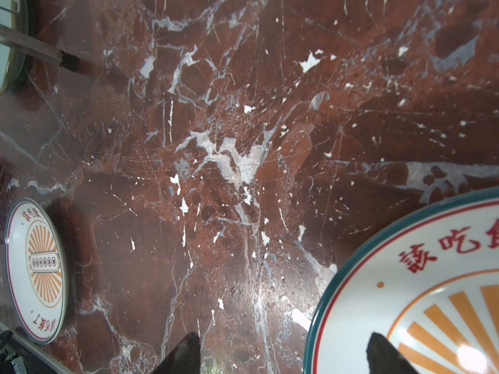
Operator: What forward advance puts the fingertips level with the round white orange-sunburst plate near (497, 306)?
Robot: 0.015 m
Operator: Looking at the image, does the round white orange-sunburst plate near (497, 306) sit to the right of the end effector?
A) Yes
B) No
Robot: A)
